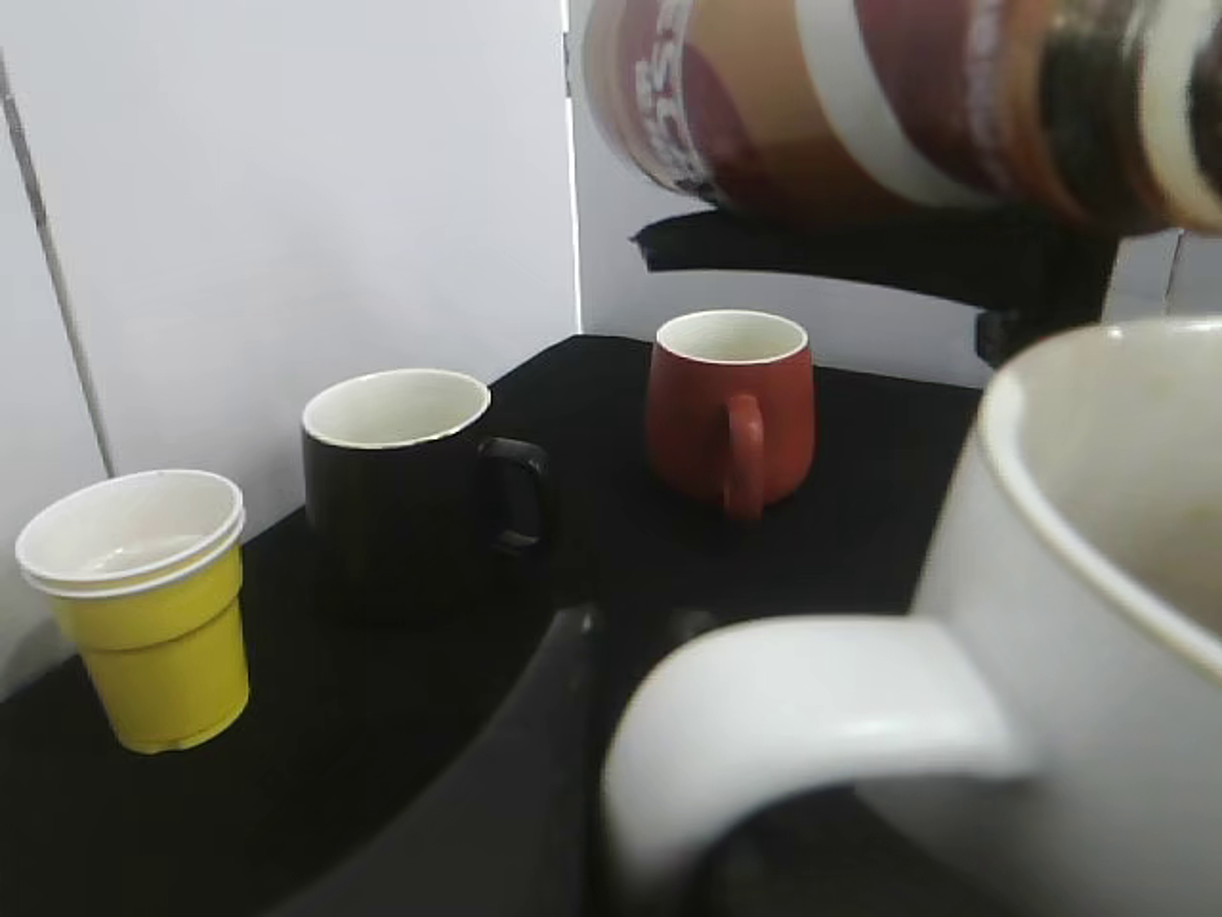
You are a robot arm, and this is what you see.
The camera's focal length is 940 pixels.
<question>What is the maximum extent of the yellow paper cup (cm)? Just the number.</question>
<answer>10.1</answer>
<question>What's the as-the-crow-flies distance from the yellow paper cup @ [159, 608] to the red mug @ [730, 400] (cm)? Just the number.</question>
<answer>26.0</answer>
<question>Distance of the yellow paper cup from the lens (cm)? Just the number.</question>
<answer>31.5</answer>
